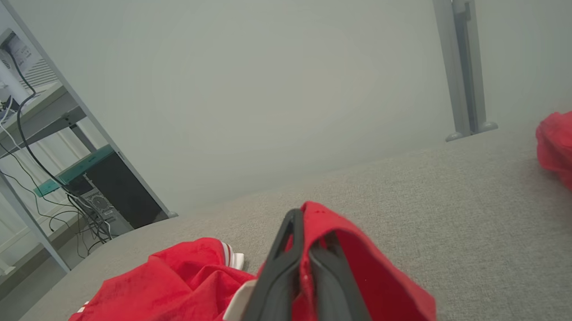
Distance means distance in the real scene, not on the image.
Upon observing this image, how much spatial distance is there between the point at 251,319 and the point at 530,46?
742mm

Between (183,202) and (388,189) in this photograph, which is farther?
(183,202)

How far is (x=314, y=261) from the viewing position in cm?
7.4

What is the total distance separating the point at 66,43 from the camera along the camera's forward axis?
792mm

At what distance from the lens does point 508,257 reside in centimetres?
18.9

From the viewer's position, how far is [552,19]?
510 mm

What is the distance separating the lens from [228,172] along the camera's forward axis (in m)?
0.866

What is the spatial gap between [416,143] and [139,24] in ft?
2.415

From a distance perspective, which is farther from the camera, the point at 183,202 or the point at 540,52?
the point at 183,202

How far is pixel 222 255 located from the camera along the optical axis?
285 mm

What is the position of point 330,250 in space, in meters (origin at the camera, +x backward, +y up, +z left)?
(-0.080, -0.027, -0.013)

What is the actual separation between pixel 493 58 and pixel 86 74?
40.23 inches

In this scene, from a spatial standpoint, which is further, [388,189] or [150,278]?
[388,189]

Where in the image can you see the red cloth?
[369, 280]

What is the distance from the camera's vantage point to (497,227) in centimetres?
21.7

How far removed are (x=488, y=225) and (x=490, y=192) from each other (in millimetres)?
49

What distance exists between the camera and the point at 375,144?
27.91 inches

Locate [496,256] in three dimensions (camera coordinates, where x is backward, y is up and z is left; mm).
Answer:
(-194, -73, -161)
